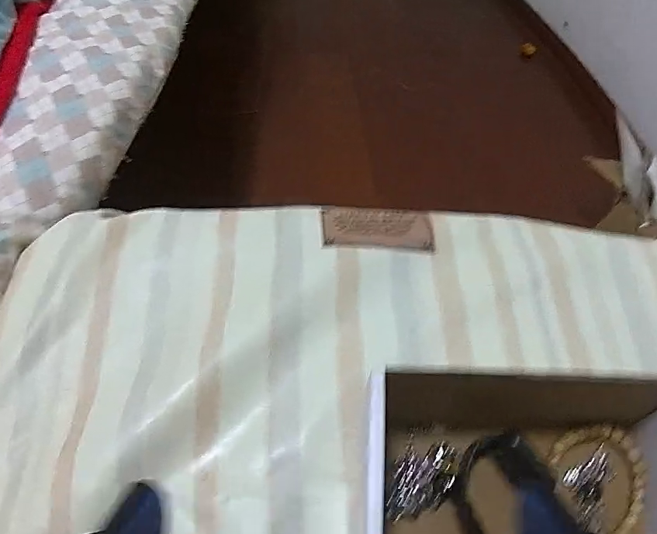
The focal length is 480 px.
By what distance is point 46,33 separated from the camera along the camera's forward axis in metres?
0.466

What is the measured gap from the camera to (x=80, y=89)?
42.0 centimetres

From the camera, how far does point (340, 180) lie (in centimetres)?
99.3

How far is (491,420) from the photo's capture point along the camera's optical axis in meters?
0.225

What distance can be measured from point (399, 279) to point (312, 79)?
1076 millimetres

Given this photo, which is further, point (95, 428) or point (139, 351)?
point (139, 351)

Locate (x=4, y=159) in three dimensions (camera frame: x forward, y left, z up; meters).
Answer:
(0.342, 0.282, 0.108)

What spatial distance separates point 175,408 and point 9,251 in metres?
0.196

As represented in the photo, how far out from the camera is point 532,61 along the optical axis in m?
1.396

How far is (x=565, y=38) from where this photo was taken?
4.452 feet

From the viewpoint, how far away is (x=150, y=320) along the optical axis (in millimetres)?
272

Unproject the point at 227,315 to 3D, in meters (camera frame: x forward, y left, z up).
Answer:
(0.273, 0.059, -0.027)

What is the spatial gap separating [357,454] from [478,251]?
6.27 inches

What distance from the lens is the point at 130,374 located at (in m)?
0.249

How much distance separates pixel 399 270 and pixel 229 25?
148.0 centimetres

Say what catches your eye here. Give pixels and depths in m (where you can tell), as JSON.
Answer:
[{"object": "striped cushion", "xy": [219, 352], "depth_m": 0.257}, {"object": "black band", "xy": [482, 507]}, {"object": "open cardboard box", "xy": [374, 507], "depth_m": 0.152}, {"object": "beaded bracelet", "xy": [634, 476]}]

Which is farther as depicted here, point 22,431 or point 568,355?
point 568,355

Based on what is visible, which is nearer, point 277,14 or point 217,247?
point 217,247
